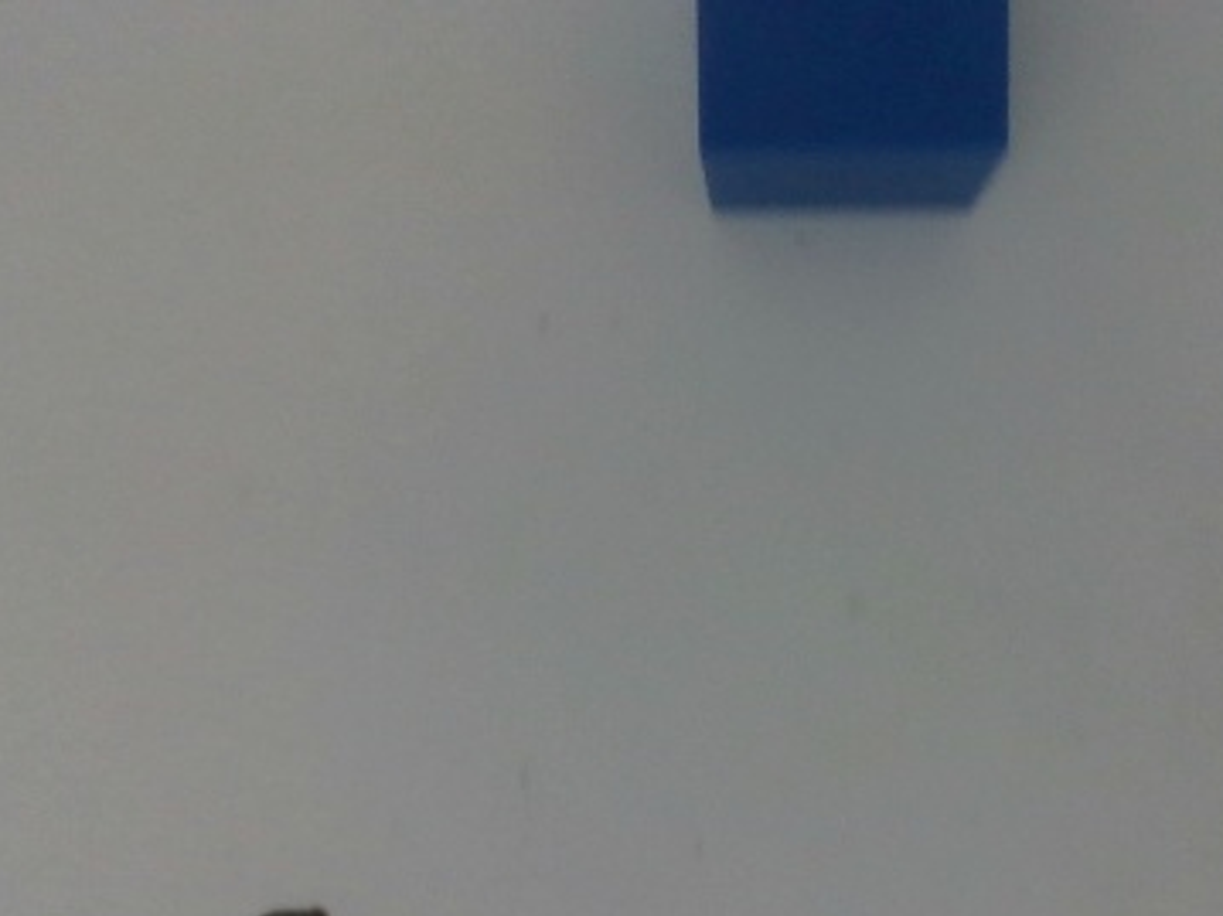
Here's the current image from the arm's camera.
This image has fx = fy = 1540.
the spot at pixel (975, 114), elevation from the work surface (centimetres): 5.1
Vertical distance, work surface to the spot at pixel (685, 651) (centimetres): 0.0
